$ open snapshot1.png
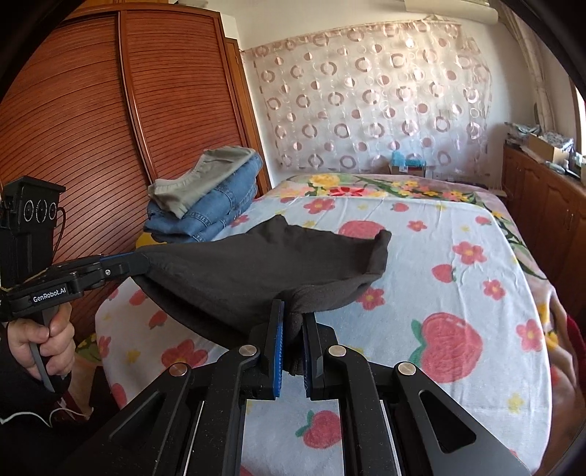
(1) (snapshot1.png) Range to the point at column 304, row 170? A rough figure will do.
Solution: 2.3 meters
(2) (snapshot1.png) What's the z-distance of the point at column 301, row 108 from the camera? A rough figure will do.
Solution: 1.9 meters
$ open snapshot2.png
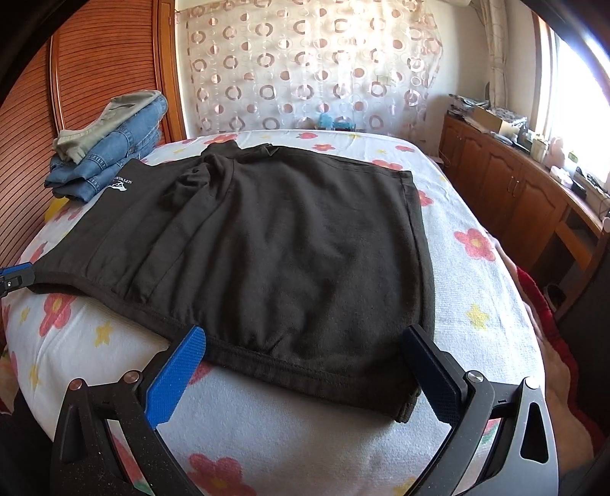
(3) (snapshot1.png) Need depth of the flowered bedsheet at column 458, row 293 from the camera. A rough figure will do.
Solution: 0.2 meters
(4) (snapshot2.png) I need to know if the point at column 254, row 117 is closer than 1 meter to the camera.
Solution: no
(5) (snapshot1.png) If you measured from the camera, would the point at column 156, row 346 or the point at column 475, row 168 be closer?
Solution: the point at column 156, row 346
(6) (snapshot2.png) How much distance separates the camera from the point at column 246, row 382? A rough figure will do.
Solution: 0.1 meters
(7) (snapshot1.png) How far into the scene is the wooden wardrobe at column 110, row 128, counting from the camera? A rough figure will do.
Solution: 0.6 meters
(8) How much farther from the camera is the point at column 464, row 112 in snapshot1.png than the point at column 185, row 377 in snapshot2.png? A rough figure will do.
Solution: 1.2 meters
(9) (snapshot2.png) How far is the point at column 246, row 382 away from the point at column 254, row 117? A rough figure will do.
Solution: 2.2 meters
